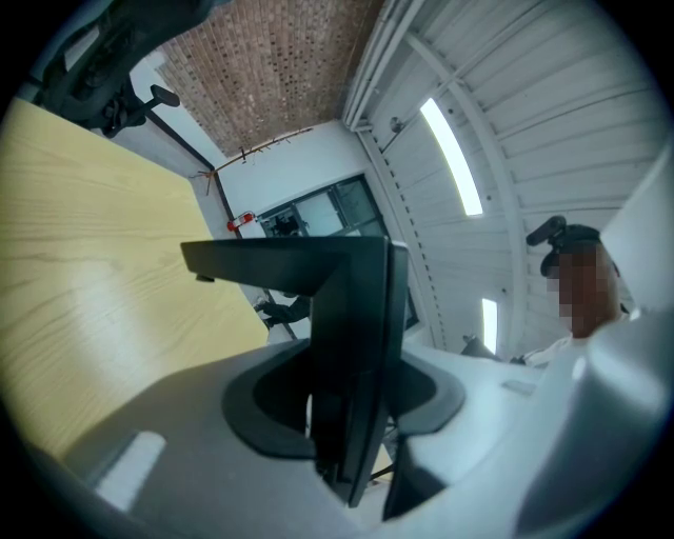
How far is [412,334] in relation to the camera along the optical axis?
3.100 metres

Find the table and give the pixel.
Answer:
(95, 273)

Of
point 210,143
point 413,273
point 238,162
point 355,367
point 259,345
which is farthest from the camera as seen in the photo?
point 413,273

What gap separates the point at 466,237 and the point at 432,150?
1190 mm

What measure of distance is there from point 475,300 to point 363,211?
2.447 metres

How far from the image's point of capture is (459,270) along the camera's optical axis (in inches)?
79.80

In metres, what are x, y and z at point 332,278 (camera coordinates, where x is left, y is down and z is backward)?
(0.003, 0.006, -0.071)

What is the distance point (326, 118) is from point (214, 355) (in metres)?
3.374

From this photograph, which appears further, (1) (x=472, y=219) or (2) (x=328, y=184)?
(2) (x=328, y=184)

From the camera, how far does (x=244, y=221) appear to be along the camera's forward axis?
2074mm

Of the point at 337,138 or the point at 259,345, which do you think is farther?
the point at 337,138

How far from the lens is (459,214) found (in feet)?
5.456

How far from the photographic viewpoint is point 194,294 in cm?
26.5

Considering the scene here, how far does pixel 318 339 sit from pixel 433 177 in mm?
2440

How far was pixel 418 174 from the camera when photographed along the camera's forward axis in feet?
6.476

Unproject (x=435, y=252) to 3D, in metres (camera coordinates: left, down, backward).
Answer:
(-1.615, -0.216, -2.394)

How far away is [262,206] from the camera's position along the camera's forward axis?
228.8 cm

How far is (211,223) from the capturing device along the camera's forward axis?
5.390ft

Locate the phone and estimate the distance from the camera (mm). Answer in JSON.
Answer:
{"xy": [353, 347], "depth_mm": 68}
